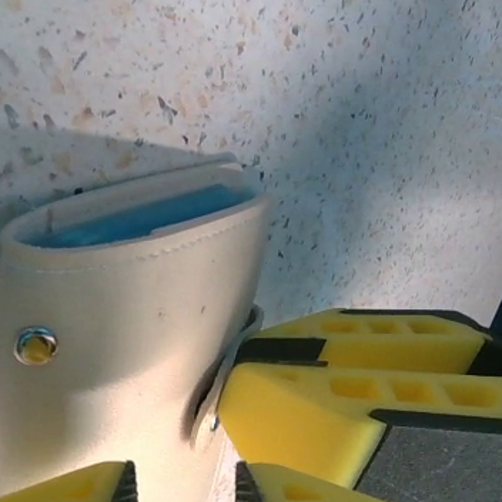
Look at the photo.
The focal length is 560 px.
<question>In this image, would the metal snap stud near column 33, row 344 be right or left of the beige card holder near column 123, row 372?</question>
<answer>left</answer>
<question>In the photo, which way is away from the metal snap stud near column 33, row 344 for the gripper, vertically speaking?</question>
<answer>down</answer>
